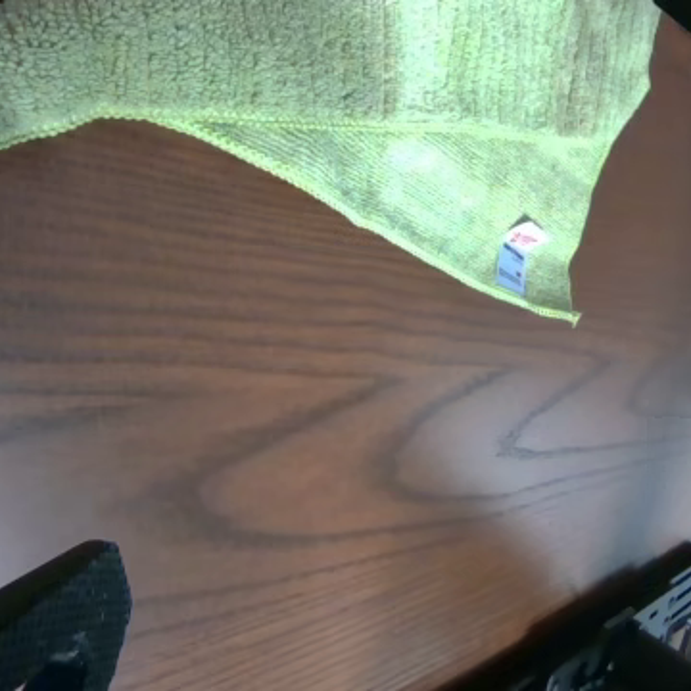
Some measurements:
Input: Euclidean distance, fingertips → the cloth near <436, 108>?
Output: ~19.7 cm
